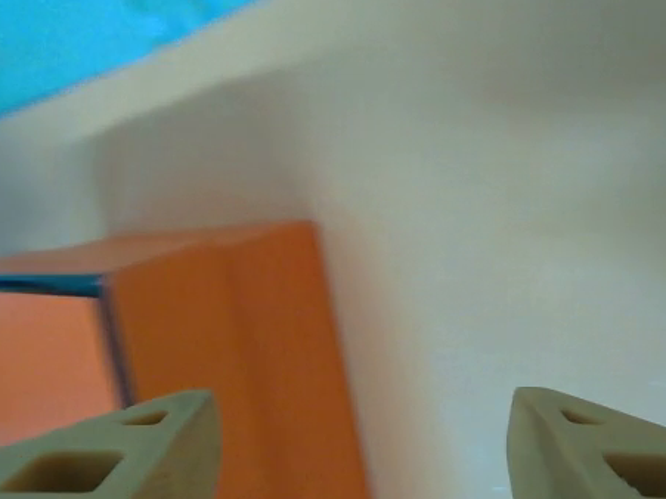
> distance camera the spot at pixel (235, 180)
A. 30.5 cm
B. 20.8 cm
B.
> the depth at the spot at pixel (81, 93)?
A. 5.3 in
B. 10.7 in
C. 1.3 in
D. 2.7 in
B.
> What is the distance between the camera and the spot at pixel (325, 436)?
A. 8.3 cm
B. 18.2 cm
B.
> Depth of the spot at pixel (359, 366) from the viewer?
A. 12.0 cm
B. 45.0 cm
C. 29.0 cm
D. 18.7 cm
D.
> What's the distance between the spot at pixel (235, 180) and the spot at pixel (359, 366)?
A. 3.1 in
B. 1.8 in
A.
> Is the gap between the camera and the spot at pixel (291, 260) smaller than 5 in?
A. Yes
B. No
B.
